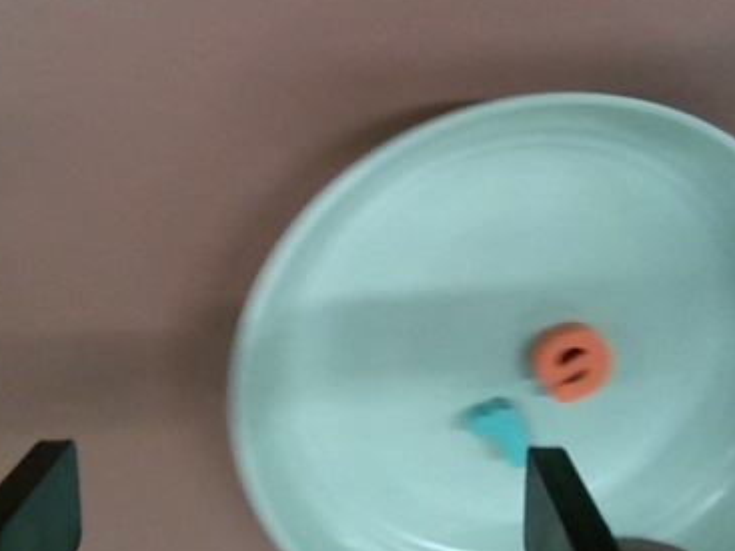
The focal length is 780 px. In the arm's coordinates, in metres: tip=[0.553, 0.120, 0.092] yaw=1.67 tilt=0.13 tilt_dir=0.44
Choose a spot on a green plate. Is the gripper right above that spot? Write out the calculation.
Green plate: at (511, 217)
Where the gripper would land: (310, 303)
Offset right in the image ≈ 0.066 m
Offset up in the image ≈ 0.026 m
Image right, in the arm's axes = (cos(yaw), sin(yaw)) = (cos(1.67), sin(1.67)) = (-0.099, 0.995)
Image up, in the arm's axes = (-sin(yaw), cos(yaw)) = (-0.995, -0.099)
Move = offset right × image right + offset up × image up = 0.066 × (-0.099, 0.995) + 0.026 × (-0.995, -0.099) = (-0.032, 0.063) m
New position = tip + move = (0.553, 0.120) + (-0.032, 0.063) = (0.521, 0.183) m
Distance to move = √((-0.032)² + 0.063²) = 0.071 m
Lined up (within 0.02 m)? 0.071 ≥ 0.02, so no
